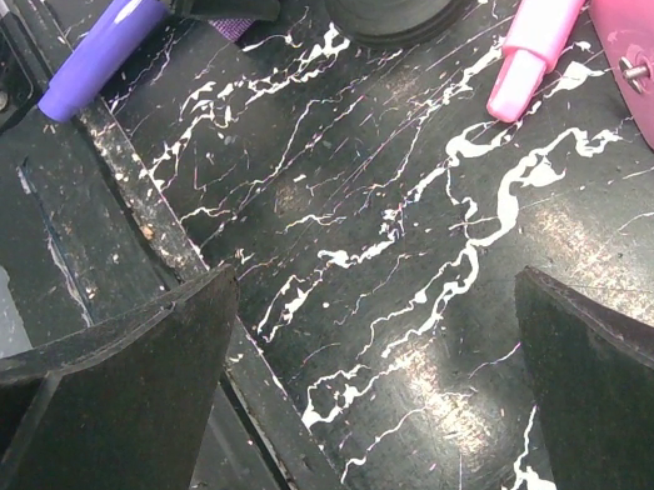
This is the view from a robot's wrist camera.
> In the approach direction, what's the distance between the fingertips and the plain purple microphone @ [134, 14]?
The gripper's remaining advance to be level with the plain purple microphone @ [134, 14] is 28.1 centimetres.
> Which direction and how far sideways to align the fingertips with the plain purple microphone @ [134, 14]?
The sideways correction needed to align the end effector with the plain purple microphone @ [134, 14] is 18.9 centimetres to the left.
